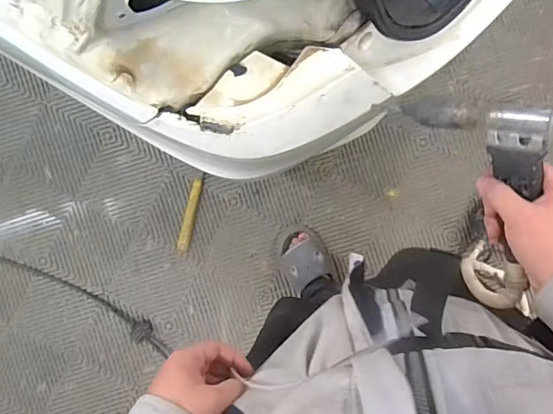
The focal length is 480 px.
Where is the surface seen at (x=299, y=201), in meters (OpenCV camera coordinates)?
(0.061, -0.014, 1.248)

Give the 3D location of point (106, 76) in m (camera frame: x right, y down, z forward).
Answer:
(-0.182, -0.140, 0.521)

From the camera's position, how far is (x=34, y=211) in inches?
45.29

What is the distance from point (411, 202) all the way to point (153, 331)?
0.734m

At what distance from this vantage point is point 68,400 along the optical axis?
114.3cm

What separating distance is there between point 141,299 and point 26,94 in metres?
0.550

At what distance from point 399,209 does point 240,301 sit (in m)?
0.479

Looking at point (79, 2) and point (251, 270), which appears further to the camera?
point (251, 270)

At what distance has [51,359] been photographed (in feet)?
3.762

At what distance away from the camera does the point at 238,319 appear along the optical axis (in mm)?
1222

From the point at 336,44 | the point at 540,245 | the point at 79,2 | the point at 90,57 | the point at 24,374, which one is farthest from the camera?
the point at 24,374

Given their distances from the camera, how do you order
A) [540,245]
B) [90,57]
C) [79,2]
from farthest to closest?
[90,57], [79,2], [540,245]

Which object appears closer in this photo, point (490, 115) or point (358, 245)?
point (490, 115)

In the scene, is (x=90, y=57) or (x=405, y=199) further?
(x=405, y=199)

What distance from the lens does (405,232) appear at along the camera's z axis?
1.259m

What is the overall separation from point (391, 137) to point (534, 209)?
882mm

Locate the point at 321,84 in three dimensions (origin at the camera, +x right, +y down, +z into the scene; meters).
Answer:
(0.056, -0.151, 0.589)

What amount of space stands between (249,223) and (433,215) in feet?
1.581

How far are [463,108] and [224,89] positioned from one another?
0.903 feet

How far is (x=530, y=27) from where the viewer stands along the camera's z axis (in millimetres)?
1194

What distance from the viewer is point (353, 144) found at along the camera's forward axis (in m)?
1.251

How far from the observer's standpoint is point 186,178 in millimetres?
1214

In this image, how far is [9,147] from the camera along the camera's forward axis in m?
1.135
